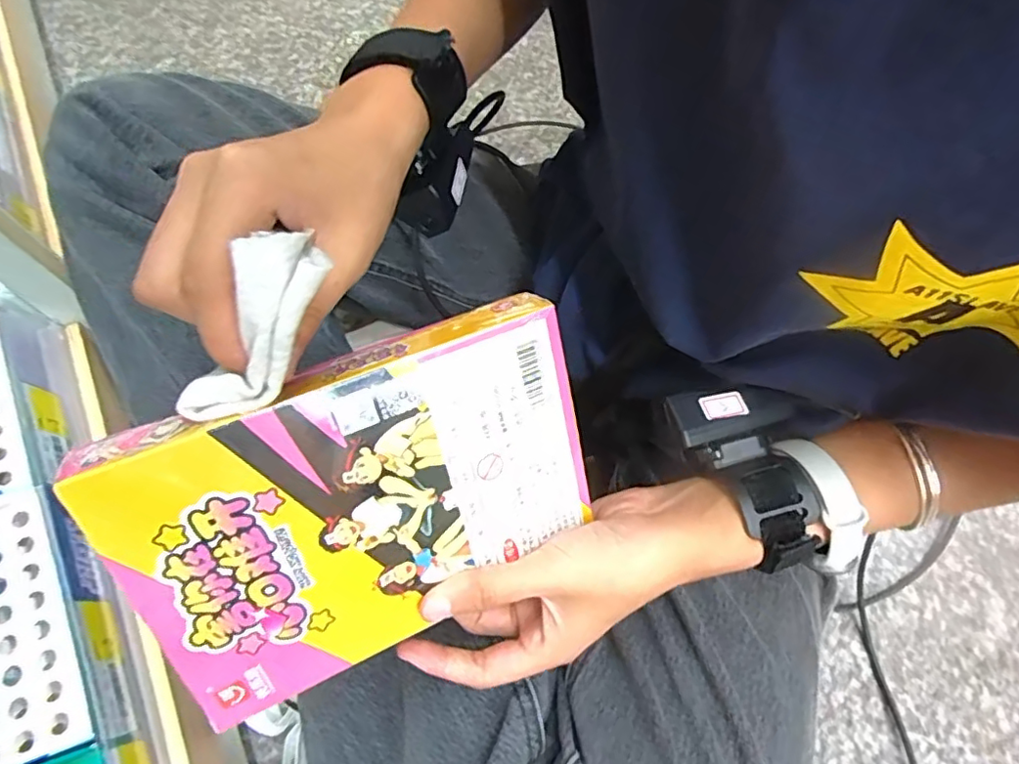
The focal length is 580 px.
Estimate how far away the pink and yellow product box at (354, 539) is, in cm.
25.3
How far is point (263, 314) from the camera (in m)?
0.19
